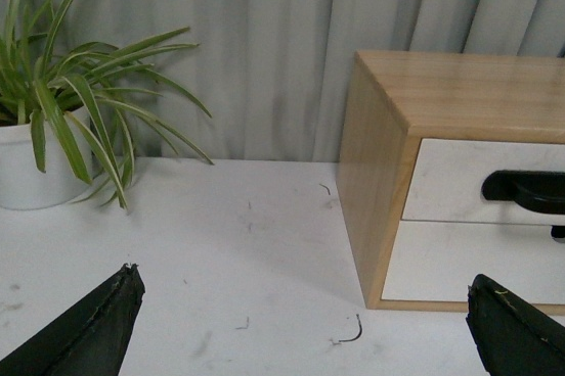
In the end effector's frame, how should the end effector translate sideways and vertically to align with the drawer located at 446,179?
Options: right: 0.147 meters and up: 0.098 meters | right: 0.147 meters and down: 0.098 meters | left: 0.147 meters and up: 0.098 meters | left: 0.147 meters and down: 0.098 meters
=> right: 0.147 meters and down: 0.098 meters
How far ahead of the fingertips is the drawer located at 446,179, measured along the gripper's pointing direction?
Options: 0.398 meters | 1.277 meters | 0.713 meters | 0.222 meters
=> 0.222 meters
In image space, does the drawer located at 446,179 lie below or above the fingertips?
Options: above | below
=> above
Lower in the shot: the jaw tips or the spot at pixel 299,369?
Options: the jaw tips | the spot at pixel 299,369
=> the spot at pixel 299,369
